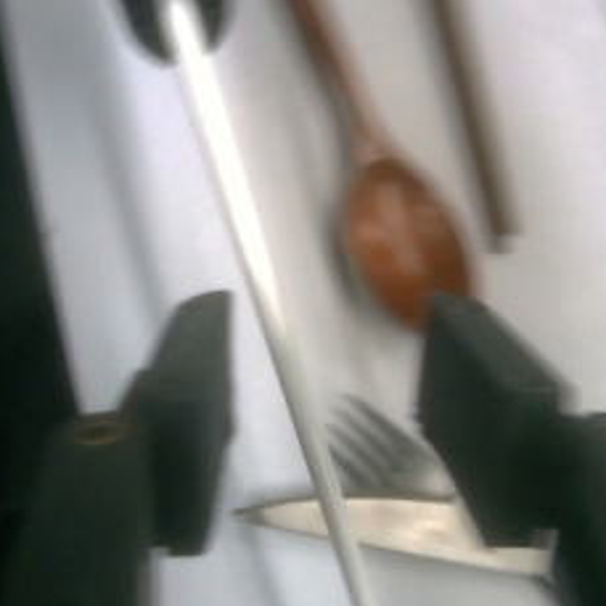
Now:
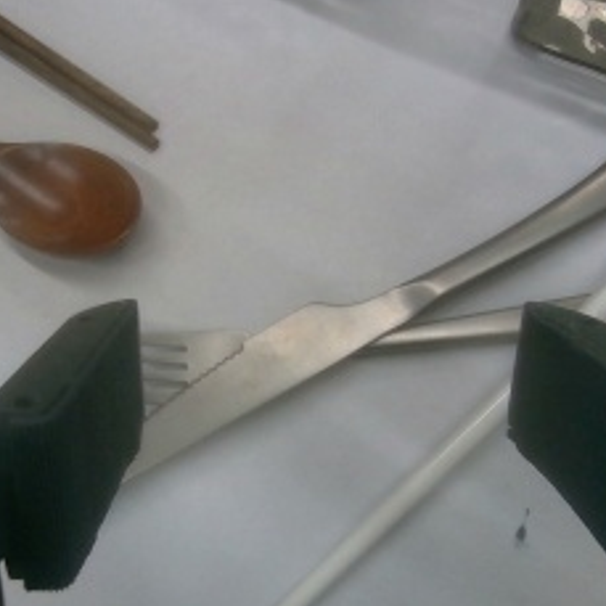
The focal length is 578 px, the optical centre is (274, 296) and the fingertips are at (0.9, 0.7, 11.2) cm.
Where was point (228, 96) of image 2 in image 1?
[588, 257]
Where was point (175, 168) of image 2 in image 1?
[504, 286]
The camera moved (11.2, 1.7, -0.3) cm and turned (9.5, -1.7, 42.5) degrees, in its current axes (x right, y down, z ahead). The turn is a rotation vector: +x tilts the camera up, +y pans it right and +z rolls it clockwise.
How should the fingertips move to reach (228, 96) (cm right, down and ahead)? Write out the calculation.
In image 1: (588, 257)
Lens distortion: small
Corrected for the turn = (588, 257) rotated by (-9.5, 1.7, -42.5) degrees = (525, 139)
Disparity in x = 525 - 228 = 297 px
Pixels from centre = 525 - 274 = 251 px
Depth = (focal length * move right - pixels from centre * move ahead) / disparity = (578 * 11.2 - 251 * (-0.3)) / 297 = (6473.6 - (-75.3)) / 297 = 6548.9 / 297 = 22.1 cm
Right of the camera = (x - centre x) * depth / focal length = (228 - 274) * 22.1 / 578 = -1.8 cm
Down from the camera = (y - centre y) * depth / focal length = (96 - 296) * 22.1 / 578 = -7.6 cm
From the fingertips = (right, down, depth) - fingertips = (-1.8, -7.6, 22.1) - (0.9, 0.7, 11.2) = (-2.7, -8.3, 10.9) cm
Between the fingers? no
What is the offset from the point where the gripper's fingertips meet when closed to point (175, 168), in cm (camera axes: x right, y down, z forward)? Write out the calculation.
In image 1: (504, 286)
Lens distortion: small
Corrected for the turn = (504, 286) rotated by (-9.5, 1.7, -42.5) degrees = (486, 215)
Disparity in x = 486 - 175 = 311 px
Pixels from centre = 486 - 274 = 212 px
Depth = (focal length * move right - pixels from centre * move ahead) / disparity = (578 * 11.2 - 212 * (-0.3)) / 311 = (6473.6 - (-63.6)) / 311 = 6537.2 / 311 = 21.0 cm
Right of the camera = (x - centre x) * depth / focal length = (175 - 274) * 21.0 / 578 = -3.6 cm
Down from the camera = (y - centre y) * depth / focal length = (168 - 296) * 21.0 / 578 = -4.7 cm
From the fingertips = (right, down, depth) - fingertips = (-3.6, -4.7, 21.0) - (0.9, 0.7, 11.2) = (-4.5, -5.4, 9.8) cm
Between the fingers? no
